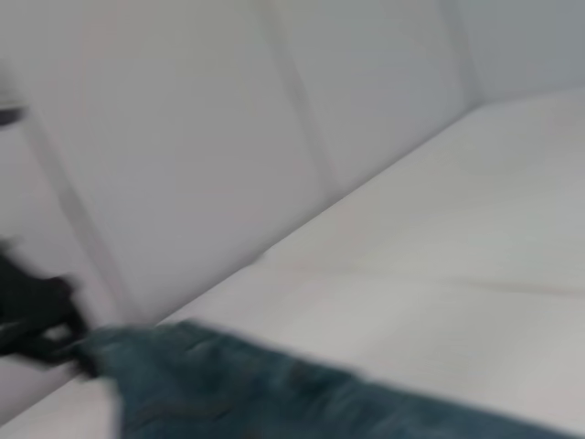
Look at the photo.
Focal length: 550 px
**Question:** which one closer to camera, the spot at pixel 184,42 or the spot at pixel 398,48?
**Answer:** the spot at pixel 184,42

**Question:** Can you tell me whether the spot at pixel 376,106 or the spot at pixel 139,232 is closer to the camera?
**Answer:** the spot at pixel 139,232

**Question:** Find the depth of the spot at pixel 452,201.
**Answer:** roughly 71.7 centimetres

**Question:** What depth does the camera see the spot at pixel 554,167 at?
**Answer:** roughly 66.8 centimetres

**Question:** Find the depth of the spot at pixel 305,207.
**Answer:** roughly 89.3 centimetres

